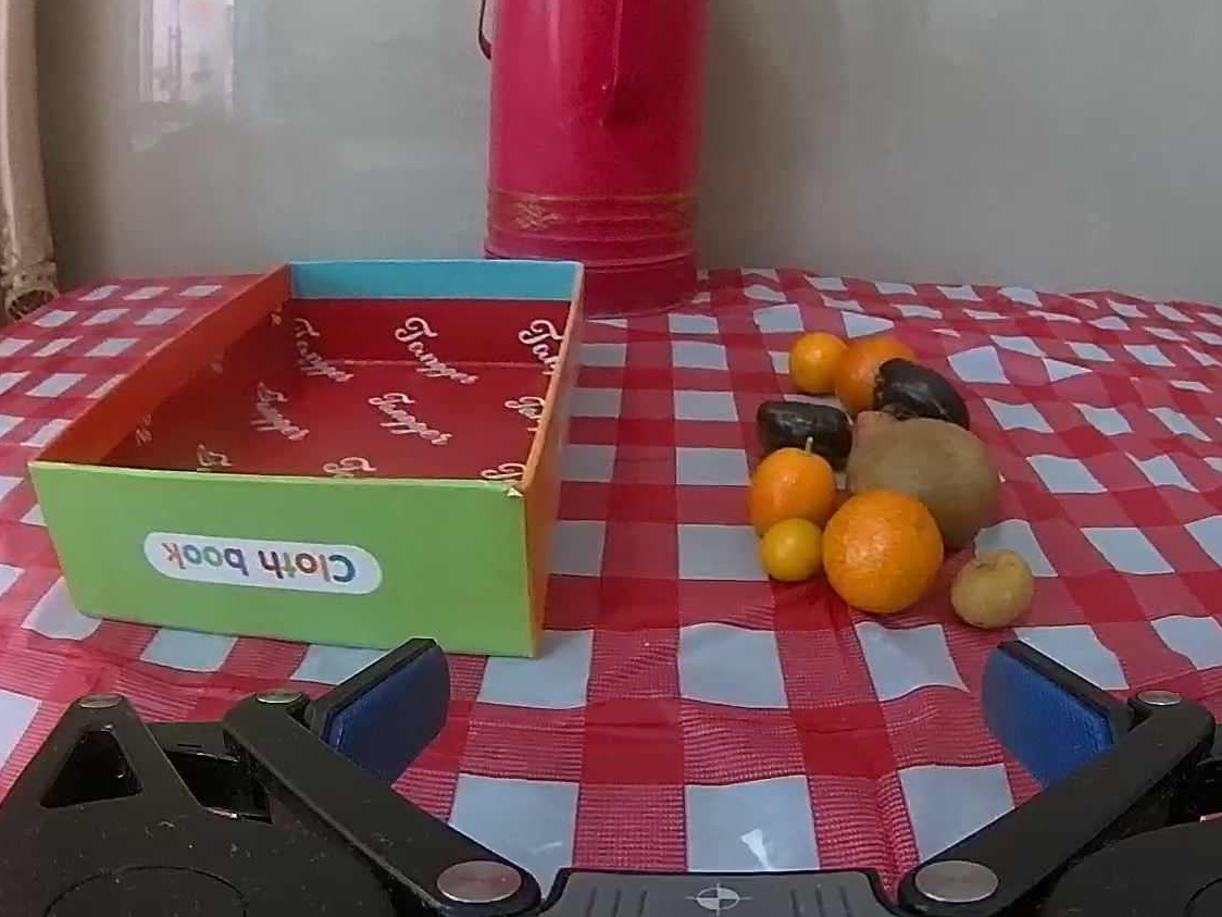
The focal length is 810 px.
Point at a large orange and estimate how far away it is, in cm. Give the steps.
Location: (882, 550)
Edge pixels: (838, 594), (925, 507)
Size in the image = √((925 − 838)² + (594 − 507)²) = 123 px
Actual size ≈ 3.9 cm
Distance from the camera = focal length × actual size / size in the image = 810 × 3.9 / 123 = 25.7 cm
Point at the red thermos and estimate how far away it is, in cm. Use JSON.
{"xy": [605, 59], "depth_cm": 43.7}
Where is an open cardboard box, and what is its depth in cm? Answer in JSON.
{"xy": [284, 559], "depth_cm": 20.1}
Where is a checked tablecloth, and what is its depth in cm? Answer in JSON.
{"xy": [1154, 461], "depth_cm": 36.9}
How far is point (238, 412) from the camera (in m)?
0.33
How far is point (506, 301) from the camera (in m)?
0.41
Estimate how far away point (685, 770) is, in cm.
19.2
